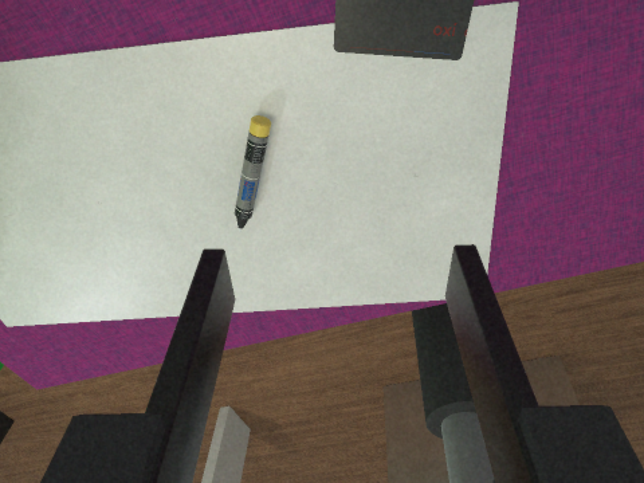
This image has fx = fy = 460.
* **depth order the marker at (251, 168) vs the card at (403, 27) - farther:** the marker
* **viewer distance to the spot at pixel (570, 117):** 32.8 centimeters
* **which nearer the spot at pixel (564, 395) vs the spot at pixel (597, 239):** the spot at pixel (597, 239)
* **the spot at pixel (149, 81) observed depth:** 33.0 centimeters
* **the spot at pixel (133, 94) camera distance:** 33.7 centimeters
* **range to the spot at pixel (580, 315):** 138.1 centimeters
